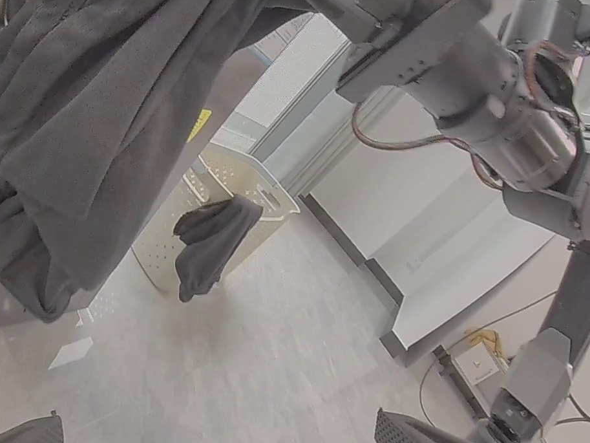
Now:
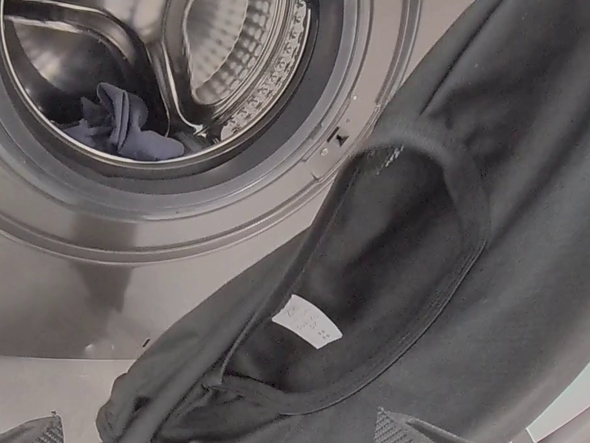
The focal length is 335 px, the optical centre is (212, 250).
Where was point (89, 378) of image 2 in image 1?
out of view
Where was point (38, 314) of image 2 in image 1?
out of view
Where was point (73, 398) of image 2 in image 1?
out of view
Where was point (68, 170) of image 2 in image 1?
out of view
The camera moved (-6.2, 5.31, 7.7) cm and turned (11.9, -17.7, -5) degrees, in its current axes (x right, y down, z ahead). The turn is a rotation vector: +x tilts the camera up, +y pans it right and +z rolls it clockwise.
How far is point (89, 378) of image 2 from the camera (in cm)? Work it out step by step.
In image 1: out of view, so can't triangulate
Depth ≈ 47.9 cm
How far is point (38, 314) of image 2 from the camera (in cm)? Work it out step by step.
In image 1: out of view, so can't triangulate
Depth ≈ 38.5 cm
